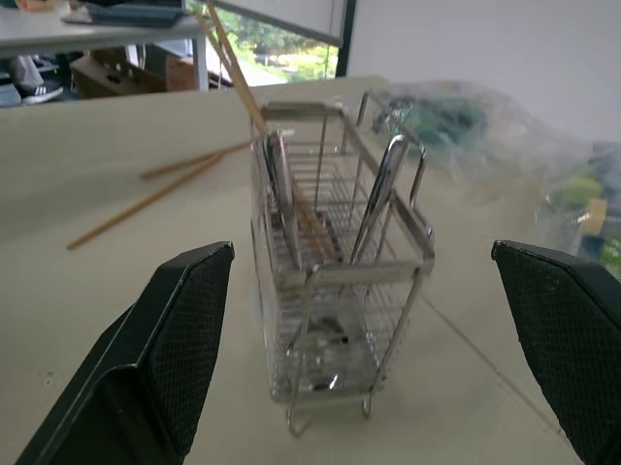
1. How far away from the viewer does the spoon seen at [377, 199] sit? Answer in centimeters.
22.7
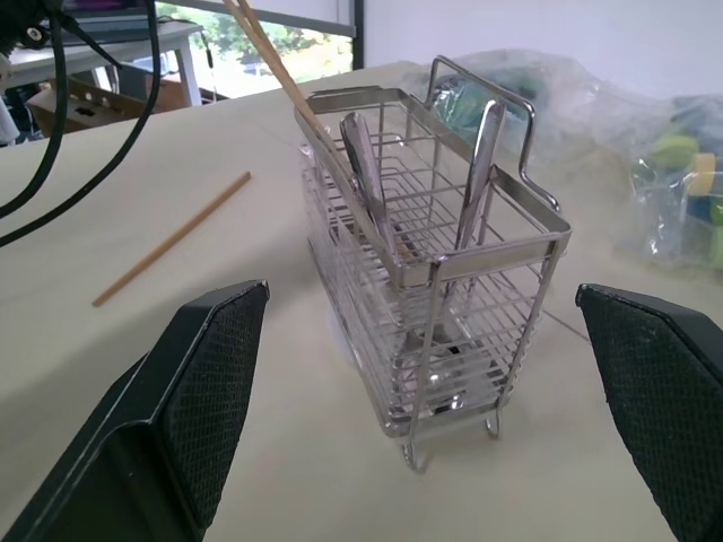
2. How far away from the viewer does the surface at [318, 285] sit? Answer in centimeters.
38.1
